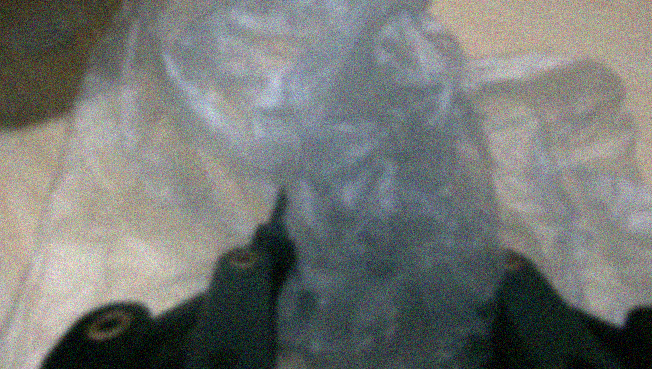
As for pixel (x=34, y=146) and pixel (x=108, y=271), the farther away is pixel (x=34, y=146).
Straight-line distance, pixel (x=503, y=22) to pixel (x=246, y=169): 20 cm.
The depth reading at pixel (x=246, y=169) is 16 cm.
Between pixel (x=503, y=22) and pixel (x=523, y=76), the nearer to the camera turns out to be pixel (x=523, y=76).
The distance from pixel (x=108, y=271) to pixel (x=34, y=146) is 10 cm.
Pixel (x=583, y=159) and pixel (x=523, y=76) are 5 cm apart.
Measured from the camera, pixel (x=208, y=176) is 17 cm away.
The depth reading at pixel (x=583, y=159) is 17 cm.
